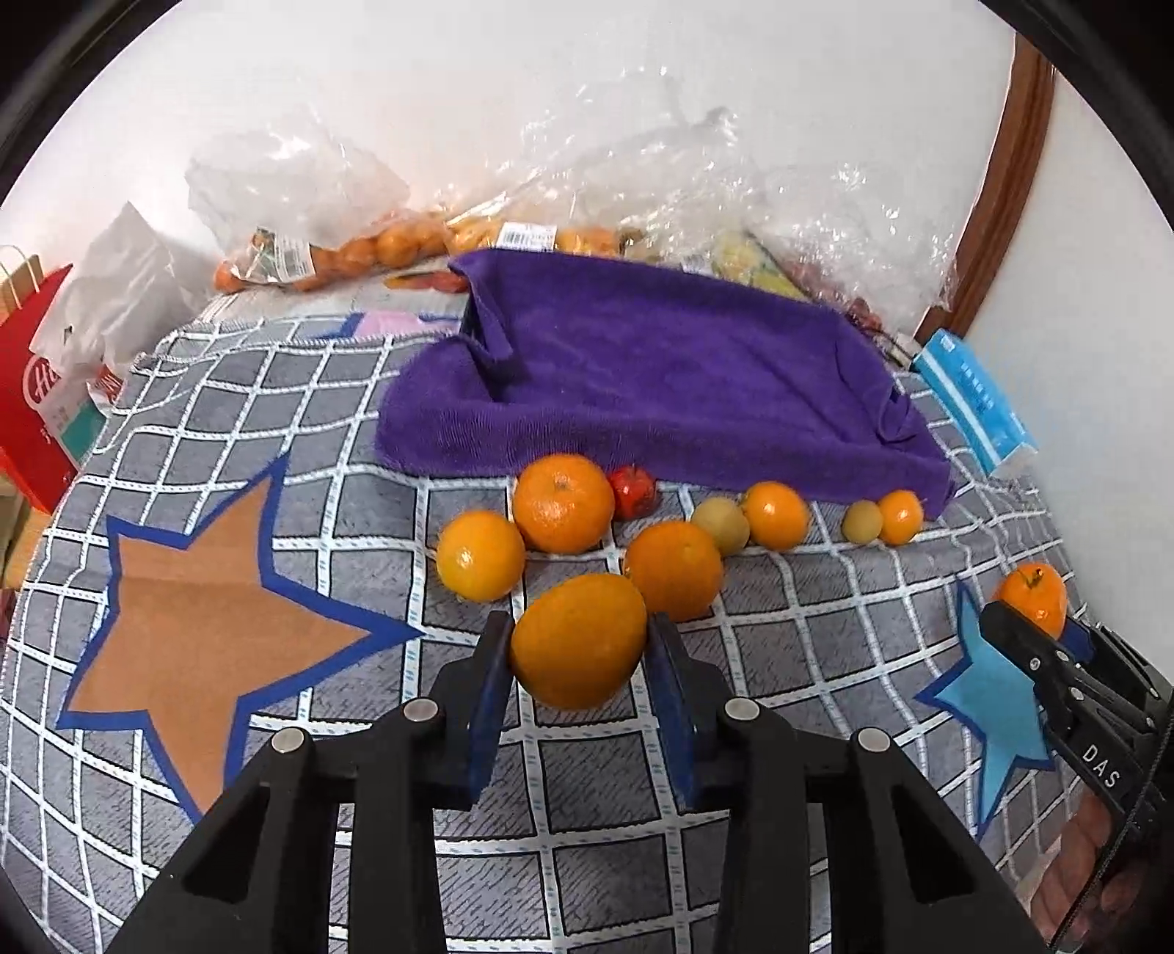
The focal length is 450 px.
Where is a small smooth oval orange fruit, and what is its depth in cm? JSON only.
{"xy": [478, 551], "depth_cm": 15.9}
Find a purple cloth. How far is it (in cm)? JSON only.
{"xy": [711, 382], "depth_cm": 28.8}
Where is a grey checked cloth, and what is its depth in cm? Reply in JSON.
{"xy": [577, 849], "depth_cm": 11.4}
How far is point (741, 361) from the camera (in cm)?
31.4
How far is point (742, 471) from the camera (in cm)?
22.0
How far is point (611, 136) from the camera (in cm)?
31.1
